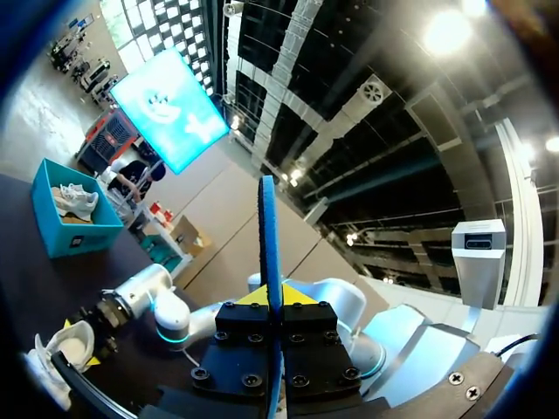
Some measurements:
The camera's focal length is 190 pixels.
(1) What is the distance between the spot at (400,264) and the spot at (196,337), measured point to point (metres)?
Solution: around 9.28 meters
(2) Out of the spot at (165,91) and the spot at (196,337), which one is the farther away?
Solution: the spot at (165,91)
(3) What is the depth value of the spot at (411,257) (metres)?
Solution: around 6.55 meters
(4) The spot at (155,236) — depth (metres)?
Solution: around 1.72 meters
